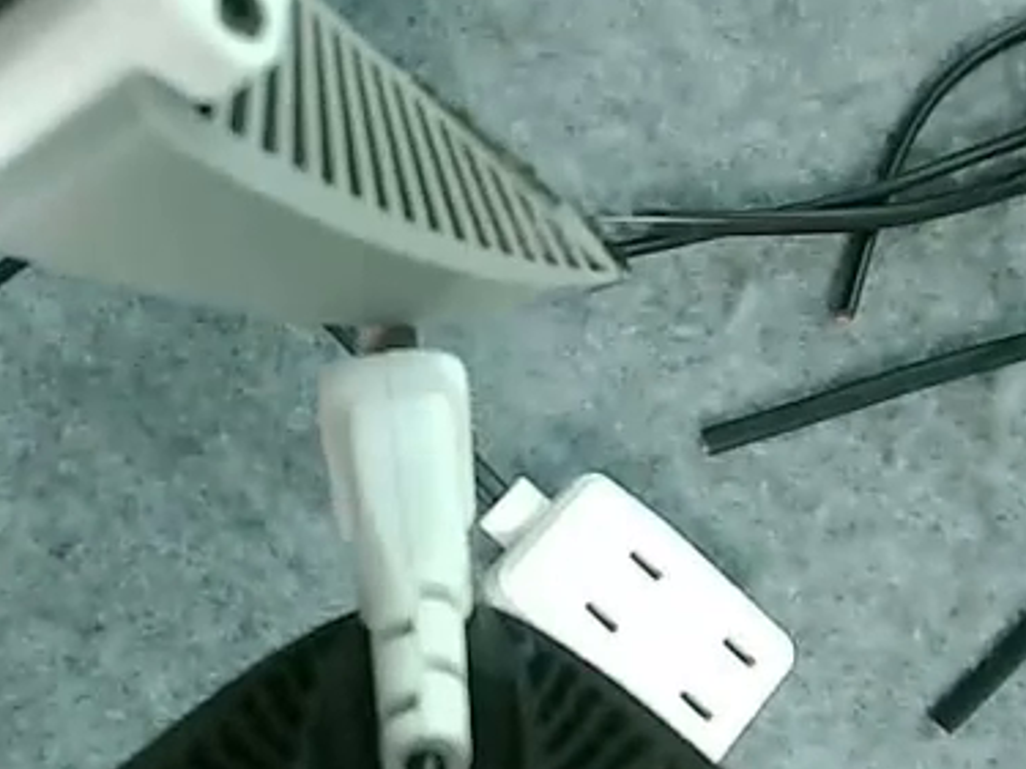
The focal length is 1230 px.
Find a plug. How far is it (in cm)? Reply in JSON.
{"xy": [608, 581], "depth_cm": 20.3}
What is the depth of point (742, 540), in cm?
22.8
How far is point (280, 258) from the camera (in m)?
0.104
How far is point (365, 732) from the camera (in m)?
0.112
